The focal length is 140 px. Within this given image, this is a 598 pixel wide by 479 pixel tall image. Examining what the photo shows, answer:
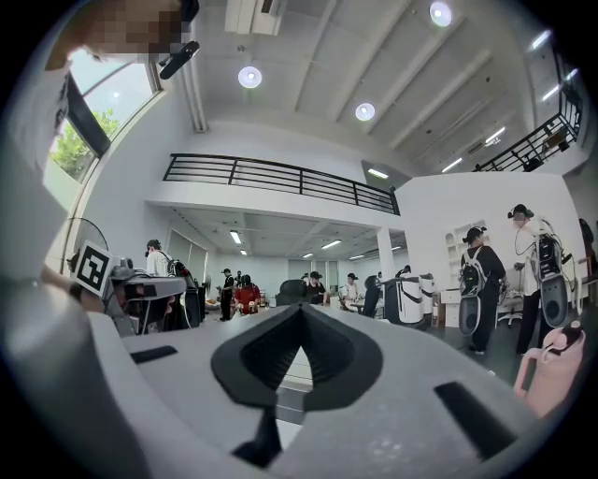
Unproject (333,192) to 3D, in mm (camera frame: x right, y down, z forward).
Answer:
(862, -1082, 3508)

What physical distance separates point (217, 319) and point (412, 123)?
9.60 m

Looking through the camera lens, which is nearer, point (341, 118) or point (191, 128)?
point (191, 128)

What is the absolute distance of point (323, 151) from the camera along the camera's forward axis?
377.9cm

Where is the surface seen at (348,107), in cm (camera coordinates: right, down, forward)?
(161.4, -424.7, 361.6)

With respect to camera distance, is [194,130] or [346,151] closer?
[194,130]

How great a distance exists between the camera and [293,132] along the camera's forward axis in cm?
360.8

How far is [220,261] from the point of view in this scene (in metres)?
6.18

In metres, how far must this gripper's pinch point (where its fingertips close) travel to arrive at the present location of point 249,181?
3.25

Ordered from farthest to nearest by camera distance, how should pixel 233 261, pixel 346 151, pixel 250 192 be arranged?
pixel 233 261, pixel 346 151, pixel 250 192

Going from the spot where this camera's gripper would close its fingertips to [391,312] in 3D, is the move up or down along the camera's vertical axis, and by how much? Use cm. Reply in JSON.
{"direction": "down", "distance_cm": 154.3}

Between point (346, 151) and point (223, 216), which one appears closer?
point (223, 216)

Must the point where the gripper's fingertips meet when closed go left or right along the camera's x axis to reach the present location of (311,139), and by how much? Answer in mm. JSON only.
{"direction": "right", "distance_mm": 358}

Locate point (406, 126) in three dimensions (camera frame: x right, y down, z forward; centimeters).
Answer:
(402.8, -403.4, 373.3)

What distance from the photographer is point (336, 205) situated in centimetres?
305.1

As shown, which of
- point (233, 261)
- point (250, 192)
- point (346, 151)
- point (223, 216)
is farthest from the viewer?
point (233, 261)

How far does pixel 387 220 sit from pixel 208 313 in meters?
6.56

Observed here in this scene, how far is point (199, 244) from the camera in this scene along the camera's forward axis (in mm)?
5115

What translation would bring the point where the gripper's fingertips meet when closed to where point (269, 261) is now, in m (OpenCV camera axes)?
(-1.473, 1.290, 6.605)

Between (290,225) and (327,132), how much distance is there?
329.4 cm

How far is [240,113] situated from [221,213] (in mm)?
3125

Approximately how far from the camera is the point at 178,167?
7.911ft

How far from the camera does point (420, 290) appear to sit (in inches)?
85.68

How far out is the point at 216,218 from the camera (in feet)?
11.25

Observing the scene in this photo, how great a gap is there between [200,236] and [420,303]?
7118mm

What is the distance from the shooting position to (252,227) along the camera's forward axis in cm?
405.8

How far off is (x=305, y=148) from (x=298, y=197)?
1.86 metres
